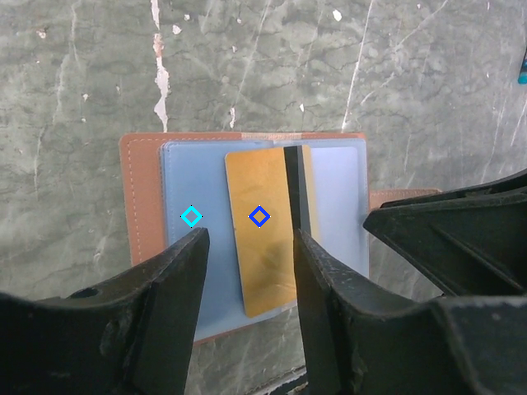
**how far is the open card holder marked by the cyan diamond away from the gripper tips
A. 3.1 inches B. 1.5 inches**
B.

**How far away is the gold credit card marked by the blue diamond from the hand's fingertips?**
0.9 inches

